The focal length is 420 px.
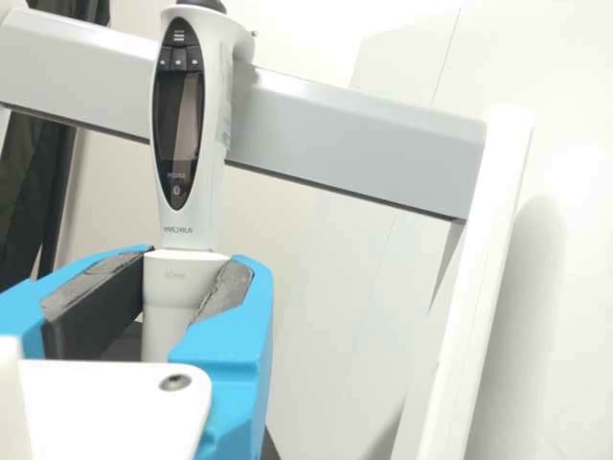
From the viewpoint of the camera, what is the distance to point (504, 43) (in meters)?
0.27

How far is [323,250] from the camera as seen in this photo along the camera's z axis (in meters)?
0.43

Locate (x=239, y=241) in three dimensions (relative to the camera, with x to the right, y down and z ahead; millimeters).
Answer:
(-169, 27, 998)

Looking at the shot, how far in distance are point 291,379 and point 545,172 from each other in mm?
316

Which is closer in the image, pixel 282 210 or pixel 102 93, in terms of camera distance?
pixel 102 93

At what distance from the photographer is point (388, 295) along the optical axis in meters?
0.32

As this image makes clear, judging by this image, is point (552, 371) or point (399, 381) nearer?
point (552, 371)

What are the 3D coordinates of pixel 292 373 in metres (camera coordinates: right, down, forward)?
(-0.019, 0.152, 0.441)

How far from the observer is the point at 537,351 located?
21.9cm

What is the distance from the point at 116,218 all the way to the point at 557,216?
3.290 ft

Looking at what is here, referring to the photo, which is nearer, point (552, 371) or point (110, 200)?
point (552, 371)

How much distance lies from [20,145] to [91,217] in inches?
8.58

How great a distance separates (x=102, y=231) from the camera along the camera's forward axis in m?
1.03

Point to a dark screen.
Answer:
[179, 119]

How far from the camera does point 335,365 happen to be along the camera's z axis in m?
0.37

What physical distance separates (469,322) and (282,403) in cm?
31.3

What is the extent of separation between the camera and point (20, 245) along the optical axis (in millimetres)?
1048

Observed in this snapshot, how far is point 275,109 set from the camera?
7.99 inches
